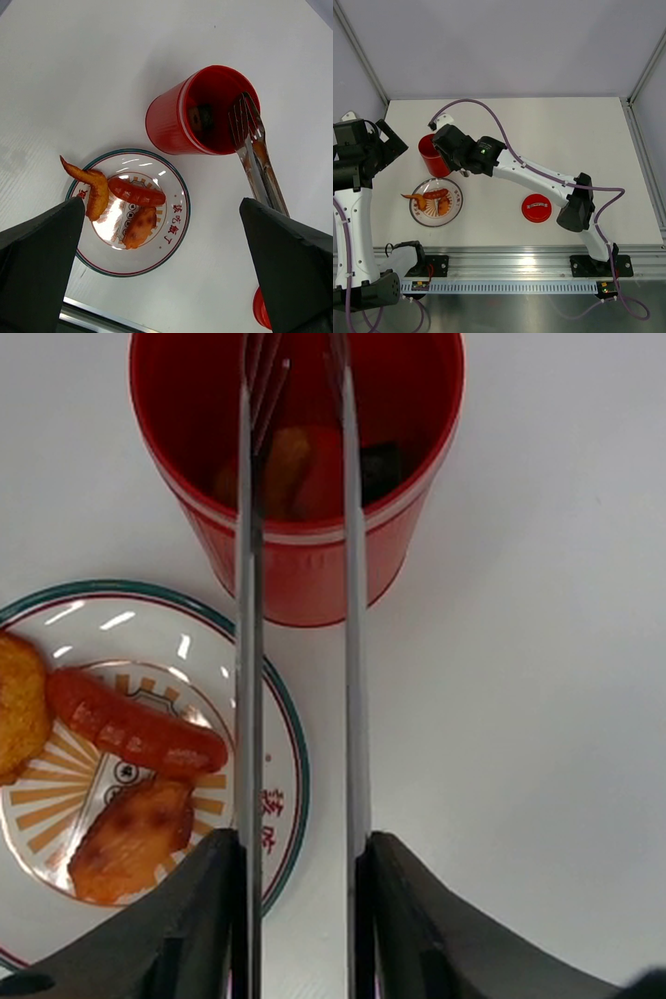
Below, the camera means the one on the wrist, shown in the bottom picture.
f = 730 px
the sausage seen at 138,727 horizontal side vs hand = left
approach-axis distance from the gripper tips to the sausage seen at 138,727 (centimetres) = 15
